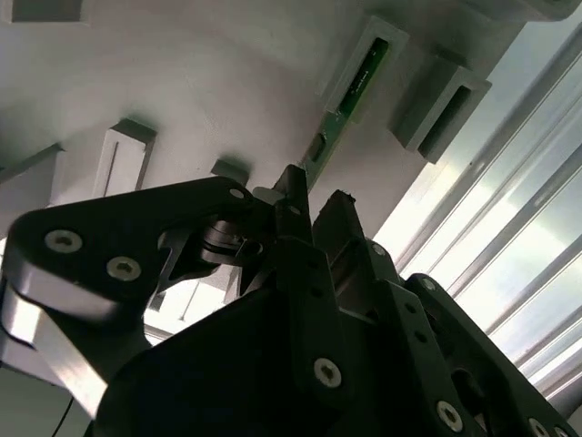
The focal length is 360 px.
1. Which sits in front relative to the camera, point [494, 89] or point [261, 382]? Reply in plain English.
Between point [494, 89] and point [261, 382], the one closer to the camera is point [261, 382].
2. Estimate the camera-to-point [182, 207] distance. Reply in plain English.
Point [182, 207] appears at a camera distance of 9.3 cm.
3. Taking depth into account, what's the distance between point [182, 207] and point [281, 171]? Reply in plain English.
The actual distance between point [182, 207] and point [281, 171] is close to 8.6 cm.
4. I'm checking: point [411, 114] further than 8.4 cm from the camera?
yes
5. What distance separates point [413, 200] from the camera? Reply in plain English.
Along the camera's viewing axis, point [413, 200] is 18.7 cm out.
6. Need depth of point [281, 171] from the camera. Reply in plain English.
Point [281, 171] lies at roughly 17.3 cm from the camera.
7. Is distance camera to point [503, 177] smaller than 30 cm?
yes
